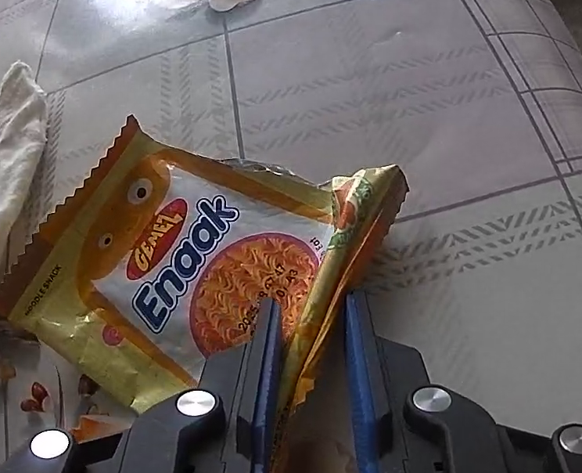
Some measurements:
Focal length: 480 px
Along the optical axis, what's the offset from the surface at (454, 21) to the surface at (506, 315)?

-1.8 inches

